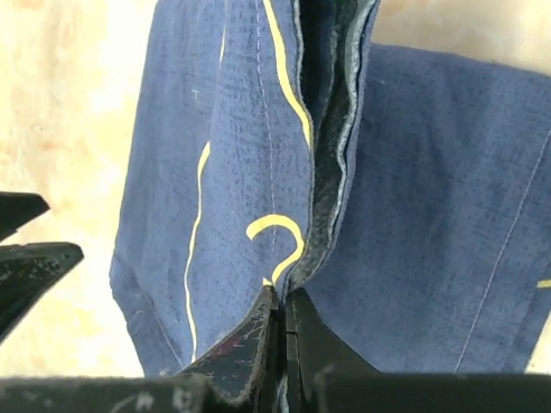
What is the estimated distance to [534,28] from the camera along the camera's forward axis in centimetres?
21.2

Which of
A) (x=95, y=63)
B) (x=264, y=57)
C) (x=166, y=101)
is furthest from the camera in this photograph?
(x=95, y=63)

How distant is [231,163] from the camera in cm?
17.7

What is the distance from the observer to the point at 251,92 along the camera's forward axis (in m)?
0.163

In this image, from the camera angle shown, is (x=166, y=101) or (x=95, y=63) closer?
(x=166, y=101)

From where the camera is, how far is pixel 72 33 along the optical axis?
0.394 meters

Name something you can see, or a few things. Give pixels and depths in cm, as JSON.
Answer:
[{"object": "cloth", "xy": [276, 161], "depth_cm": 15.8}]

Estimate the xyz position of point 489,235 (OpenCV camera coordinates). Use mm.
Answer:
(112, 15, 222)

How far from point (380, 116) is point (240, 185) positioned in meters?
0.116

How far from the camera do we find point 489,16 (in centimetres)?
22.2

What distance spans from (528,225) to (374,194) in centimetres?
8.2

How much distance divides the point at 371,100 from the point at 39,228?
0.349 metres

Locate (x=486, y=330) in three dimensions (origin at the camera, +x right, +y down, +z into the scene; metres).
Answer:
(0.112, 0.066, 0.223)

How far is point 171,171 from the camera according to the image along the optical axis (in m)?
0.316

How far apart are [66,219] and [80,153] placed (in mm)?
64

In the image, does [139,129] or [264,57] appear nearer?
[264,57]

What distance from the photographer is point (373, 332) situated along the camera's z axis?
0.252m

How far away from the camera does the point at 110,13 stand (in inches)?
14.47
